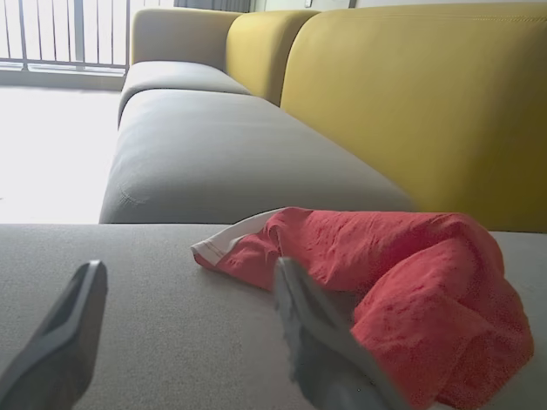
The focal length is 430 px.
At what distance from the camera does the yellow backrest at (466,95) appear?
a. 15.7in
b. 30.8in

b

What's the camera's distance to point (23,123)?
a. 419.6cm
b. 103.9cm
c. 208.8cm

c

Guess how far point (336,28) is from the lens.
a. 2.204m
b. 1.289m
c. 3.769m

b

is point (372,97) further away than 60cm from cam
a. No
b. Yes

b

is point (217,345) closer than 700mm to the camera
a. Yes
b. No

a

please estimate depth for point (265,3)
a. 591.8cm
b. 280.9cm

b

